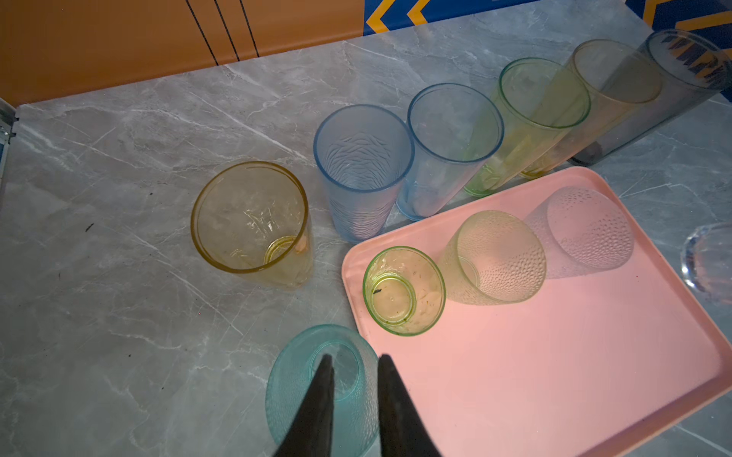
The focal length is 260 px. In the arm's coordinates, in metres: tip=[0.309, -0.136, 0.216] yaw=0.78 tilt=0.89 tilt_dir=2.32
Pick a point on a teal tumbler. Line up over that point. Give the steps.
Teal tumbler: pixel (288, 395)
Spot straight below the gripper: (353, 359)
Gap right in the image ≈ -0.042 m
Gap up in the image ≈ -0.019 m
Image right, in the arm's axes = (cos(yaw), sin(yaw)) = (cos(0.78), sin(0.78)) = (0.711, 0.703)
Image up, in the arm's axes = (-sin(yaw), cos(yaw)) = (-0.703, 0.711)
Move = gap right × image right + gap up × image up = -0.042 × (0.711, 0.703) + (-0.019) × (-0.703, 0.711) = (-0.017, -0.043) m
New position = tip + move = (0.309, -0.136) + (-0.017, -0.043) = (0.292, -0.179) m
Distance to move = √((-0.017)² + (-0.043)²) = 0.046 m
Lined up before moving (within 0.02 m)? 0.046 ≥ 0.02, so no
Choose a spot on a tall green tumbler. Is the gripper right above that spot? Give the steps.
Tall green tumbler: pixel (544, 92)
Spot straight below the gripper: (353, 359)
Gap right in the image ≈ 0.197 m
Gap up in the image ≈ 0.232 m
Image right, in the arm's axes = (cos(yaw), sin(yaw)) = (cos(0.78), sin(0.78)) = (0.711, 0.703)
Image up, in the arm's axes = (-sin(yaw), cos(yaw)) = (-0.703, 0.711)
Move = gap right × image right + gap up × image up = 0.197 × (0.711, 0.703) + 0.232 × (-0.703, 0.711) = (-0.023, 0.303) m
New position = tip + move = (0.309, -0.136) + (-0.023, 0.303) = (0.286, 0.167) m
Distance to move = √((-0.023)² + 0.303²) = 0.304 m
Lined up (within 0.02 m)? 0.304 ≥ 0.02, so no
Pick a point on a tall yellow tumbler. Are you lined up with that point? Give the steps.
Tall yellow tumbler: pixel (618, 71)
Spot straight below the gripper: (353, 359)
Gap right in the image ≈ 0.280 m
Gap up in the image ≈ 0.256 m
Image right, in the arm's axes = (cos(yaw), sin(yaw)) = (cos(0.78), sin(0.78)) = (0.711, 0.703)
Image up, in the arm's axes = (-sin(yaw), cos(yaw)) = (-0.703, 0.711)
Move = gap right × image right + gap up × image up = 0.280 × (0.711, 0.703) + 0.256 × (-0.703, 0.711) = (0.019, 0.379) m
New position = tip + move = (0.309, -0.136) + (0.019, 0.379) = (0.328, 0.243) m
Distance to move = √(0.019² + 0.379²) = 0.379 m
Lined up (within 0.02 m)? 0.379 ≥ 0.02, so no
